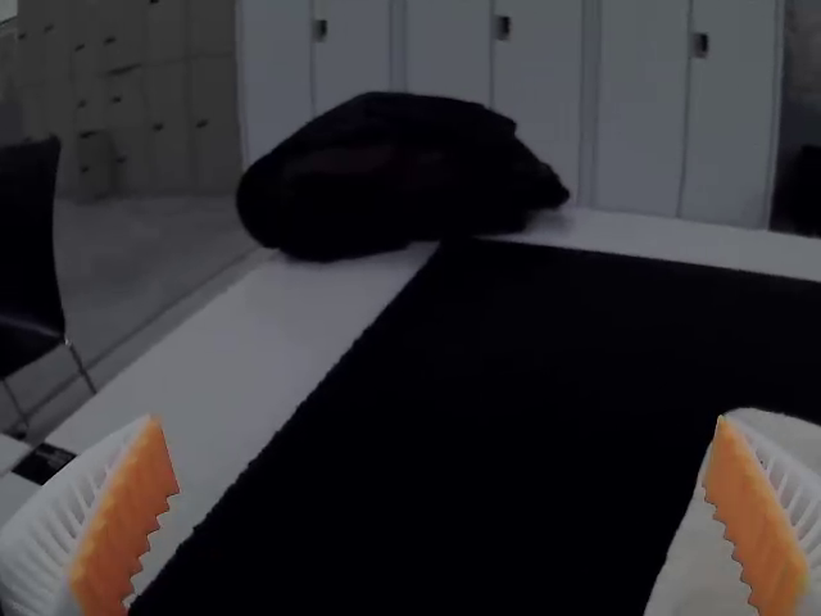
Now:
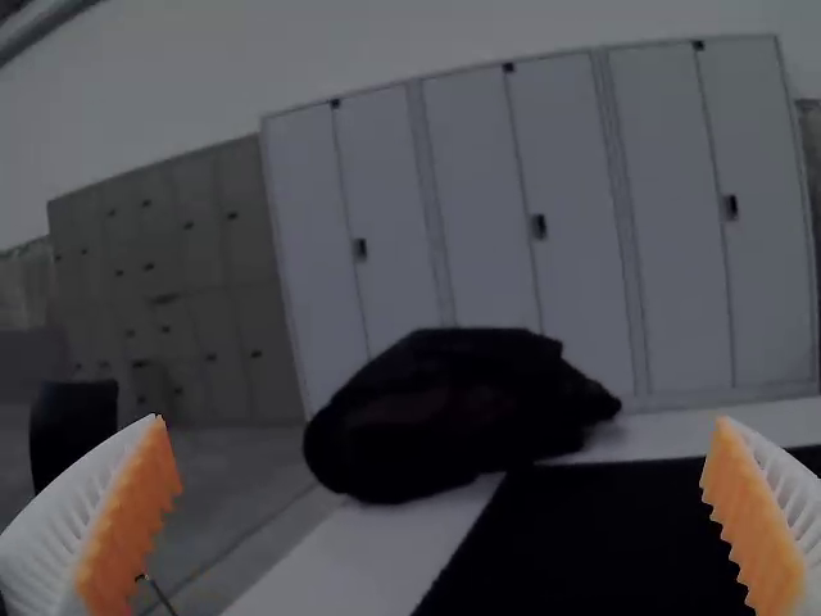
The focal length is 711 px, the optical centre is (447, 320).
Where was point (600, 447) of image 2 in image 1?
[543, 231]
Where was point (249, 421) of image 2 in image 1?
[188, 191]
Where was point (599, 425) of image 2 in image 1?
[543, 211]
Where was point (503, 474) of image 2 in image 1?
[438, 243]
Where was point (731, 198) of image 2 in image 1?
[703, 36]
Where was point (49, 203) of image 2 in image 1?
out of view
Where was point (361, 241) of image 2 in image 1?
[322, 22]
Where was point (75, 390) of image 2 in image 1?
[19, 151]
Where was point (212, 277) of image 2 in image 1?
[169, 49]
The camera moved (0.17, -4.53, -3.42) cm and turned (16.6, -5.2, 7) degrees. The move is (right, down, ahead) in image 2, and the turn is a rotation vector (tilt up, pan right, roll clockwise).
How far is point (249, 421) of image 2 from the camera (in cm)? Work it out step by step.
Match in image 1: (188, 191)
Lens distortion: too large to triangulate
Depth by eye ≈ 437.9 cm
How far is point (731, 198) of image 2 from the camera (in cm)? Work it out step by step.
Match in image 1: (703, 36)
Lens distortion: too large to triangulate
Depth by eye ≈ 319.7 cm
